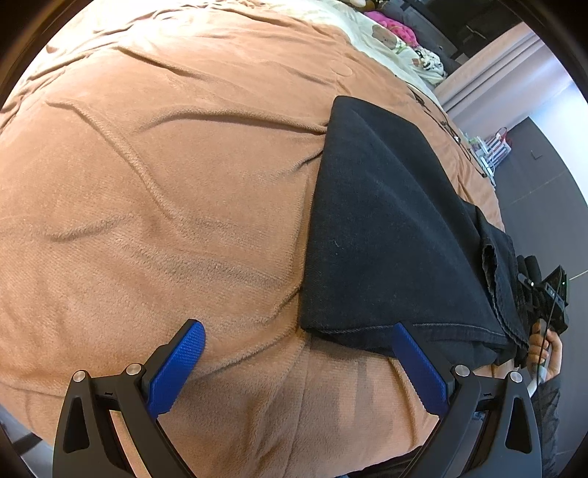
I want to know how far pixel (140, 330) is from pixel (325, 210). [centimeters] A rough figure will do. Return JSON. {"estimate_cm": 13}
I want to know how far pixel (400, 106) is from pixel (429, 175). [centimeters] A rough figure will do. Return JSON. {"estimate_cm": 28}
I want to know how far pixel (111, 248) is from pixel (177, 321). [centimeters] A rough figure will do. Return JSON. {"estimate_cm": 5}
Which sits further from the lens, pixel (111, 248) or pixel (325, 210)? Return JSON. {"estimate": "pixel (325, 210)"}
